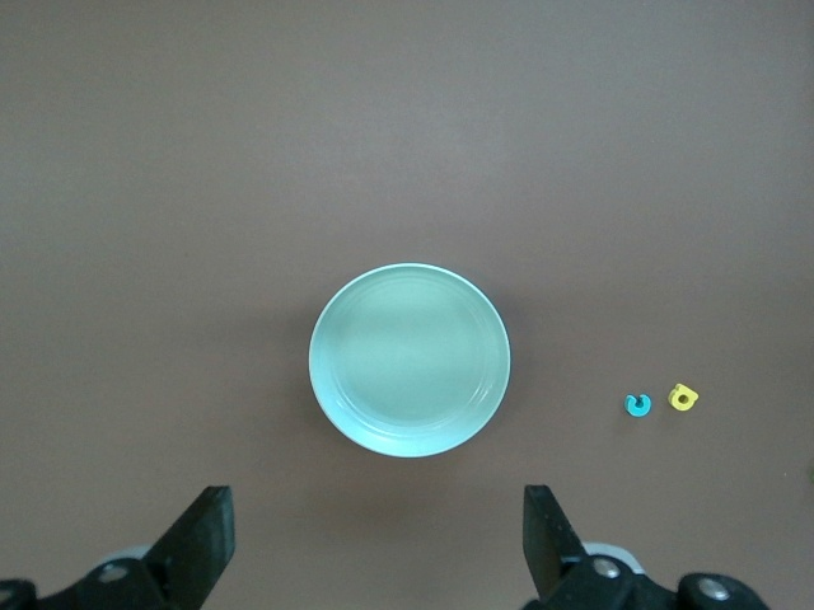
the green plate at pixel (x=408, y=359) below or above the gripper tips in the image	Above
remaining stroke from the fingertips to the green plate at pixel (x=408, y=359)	34.3 centimetres
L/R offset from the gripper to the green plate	Right 0.8 centimetres
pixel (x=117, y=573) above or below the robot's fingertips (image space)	Below
